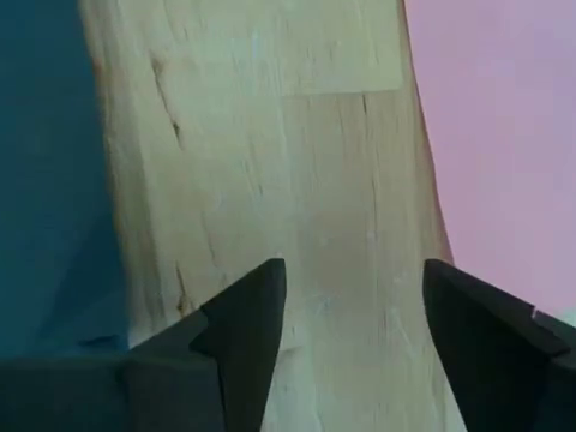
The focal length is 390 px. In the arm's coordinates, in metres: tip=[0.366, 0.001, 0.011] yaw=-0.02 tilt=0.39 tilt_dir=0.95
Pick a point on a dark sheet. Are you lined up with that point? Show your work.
Dark sheet: at (11, 168)
Spot straight below the gripper: (339, 271)
Error right in the picture ~ -0.091 m
Error up in the picture ~ 0.031 m
Picture right, in the arm's axes = (cos(yaw), sin(yaw)) = (cos(-0.02), sin(-0.02)) = (1.000, -0.020)
Picture up, in the arm's axes = (-sin(yaw), cos(yaw)) = (0.020, 1.000)
Move = error right * picture right + error up * picture up = -0.091 * (1.000, -0.020) + 0.031 * (0.020, 1.000) = (-0.090, 0.033) m
New position = tip + move = (0.366, 0.001) + (-0.090, 0.033) = (0.276, 0.034) m
Length of the move = sqrt((-0.090)**2 + 0.033**2) = 0.096 m
Lined up (within 0.02 m)? 0.096 >= 0.02, so no
